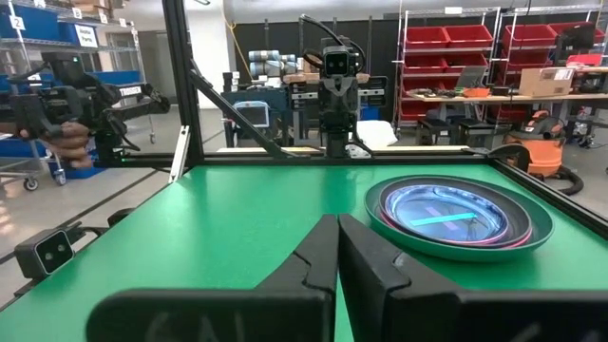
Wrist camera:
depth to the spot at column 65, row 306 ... 329 millimetres
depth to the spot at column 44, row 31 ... 3097 millimetres
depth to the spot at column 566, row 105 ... 2805 millimetres
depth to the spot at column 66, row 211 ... 2555 millimetres
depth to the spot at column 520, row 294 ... 35 millimetres
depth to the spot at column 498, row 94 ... 2833 millimetres
